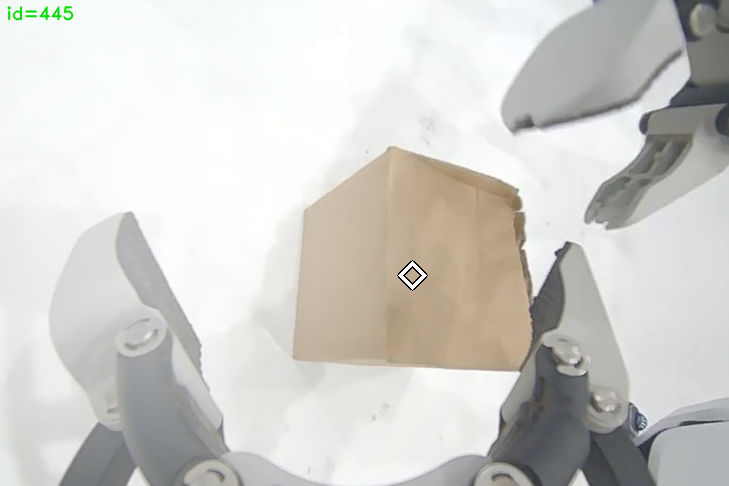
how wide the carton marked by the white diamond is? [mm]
107 mm
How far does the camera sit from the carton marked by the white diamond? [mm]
143 mm
